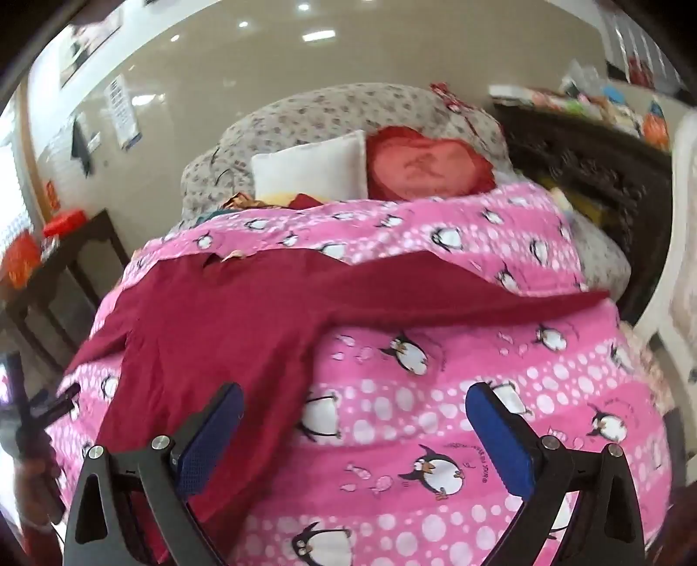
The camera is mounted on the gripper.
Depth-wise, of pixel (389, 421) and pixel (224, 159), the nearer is pixel (389, 421).
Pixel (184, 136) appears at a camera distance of ninety-six centimetres.
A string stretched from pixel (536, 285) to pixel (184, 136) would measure one hundred fifty-four centimetres.
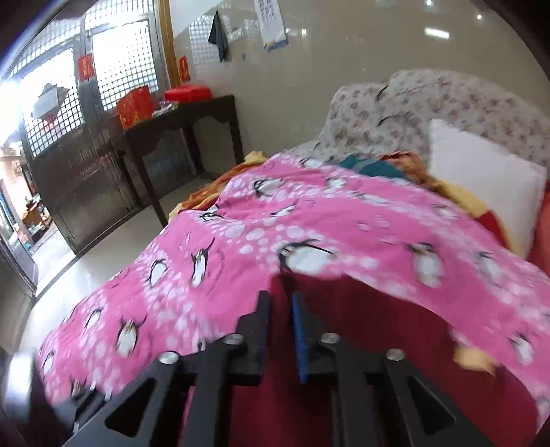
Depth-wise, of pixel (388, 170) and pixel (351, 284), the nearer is pixel (351, 284).
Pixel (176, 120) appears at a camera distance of one hundred ten centimetres.
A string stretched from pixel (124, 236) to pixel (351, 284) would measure two hundred centimetres.
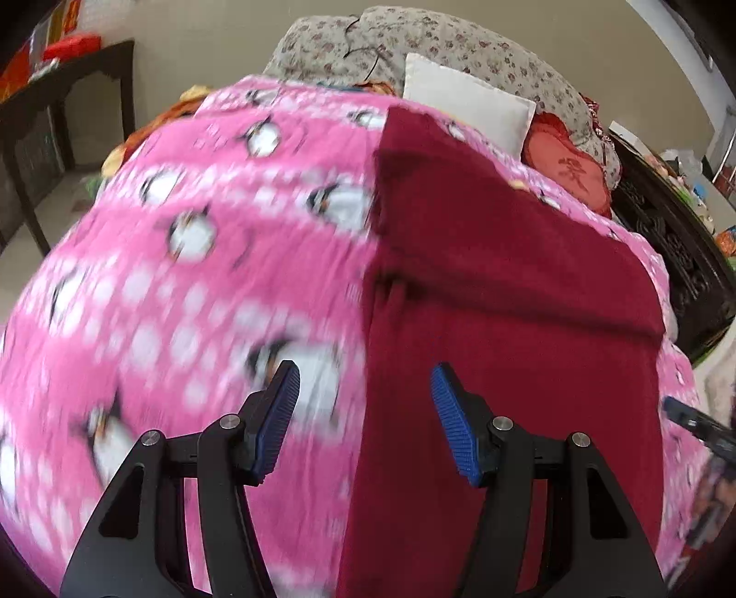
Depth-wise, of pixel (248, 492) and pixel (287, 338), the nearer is pixel (248, 492).
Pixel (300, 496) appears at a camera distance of eleven centimetres.
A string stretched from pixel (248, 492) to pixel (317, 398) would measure six centimetres.
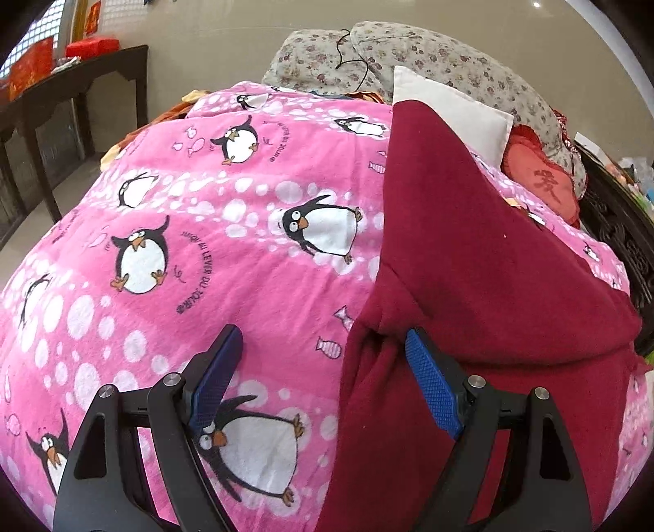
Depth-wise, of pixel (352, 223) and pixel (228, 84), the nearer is pixel (352, 223).
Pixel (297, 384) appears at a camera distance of eleven centimetres.
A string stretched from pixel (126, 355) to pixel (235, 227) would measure ten centimetres.
